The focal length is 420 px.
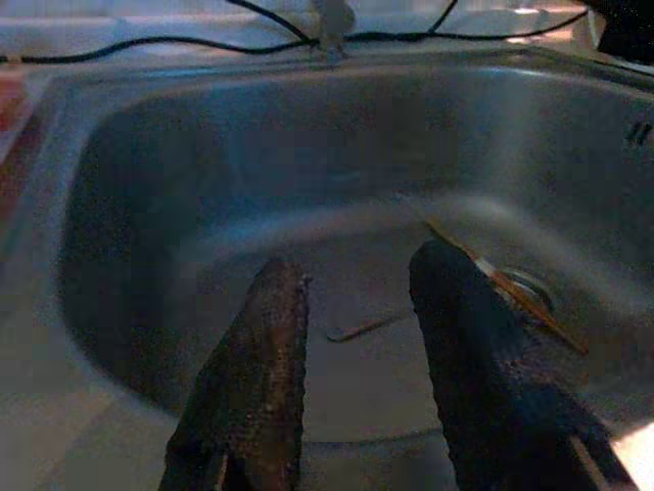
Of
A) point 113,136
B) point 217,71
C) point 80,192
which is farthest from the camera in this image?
point 217,71

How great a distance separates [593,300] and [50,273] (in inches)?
17.70

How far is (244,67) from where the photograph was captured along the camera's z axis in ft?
1.304

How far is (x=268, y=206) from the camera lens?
1.493 ft

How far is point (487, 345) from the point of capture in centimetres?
6.5

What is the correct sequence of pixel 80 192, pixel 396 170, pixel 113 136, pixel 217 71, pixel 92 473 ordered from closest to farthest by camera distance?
pixel 92 473 < pixel 80 192 < pixel 113 136 < pixel 217 71 < pixel 396 170

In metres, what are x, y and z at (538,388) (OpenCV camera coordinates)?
(0.029, 0.020, 0.058)

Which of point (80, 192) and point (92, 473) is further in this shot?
point (80, 192)

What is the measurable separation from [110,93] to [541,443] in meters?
0.382

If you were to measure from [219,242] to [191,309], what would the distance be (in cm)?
8.3

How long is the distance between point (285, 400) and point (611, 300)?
44.3cm

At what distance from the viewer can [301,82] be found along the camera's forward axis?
1.330ft

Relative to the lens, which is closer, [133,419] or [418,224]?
[133,419]

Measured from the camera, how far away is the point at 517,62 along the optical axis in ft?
1.493

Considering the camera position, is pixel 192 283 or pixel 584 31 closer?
pixel 192 283

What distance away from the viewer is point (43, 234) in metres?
0.185

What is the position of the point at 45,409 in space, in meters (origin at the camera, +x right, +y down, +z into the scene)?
(-0.079, 0.045, 0.115)

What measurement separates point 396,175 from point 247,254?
0.201 meters

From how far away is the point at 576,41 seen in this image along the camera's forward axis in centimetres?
52.0

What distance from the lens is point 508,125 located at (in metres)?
0.463

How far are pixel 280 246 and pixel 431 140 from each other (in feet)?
0.703

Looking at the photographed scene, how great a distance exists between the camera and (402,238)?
1.573 feet

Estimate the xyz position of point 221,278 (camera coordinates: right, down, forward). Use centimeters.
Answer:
(-10.7, 3.1, 41.2)
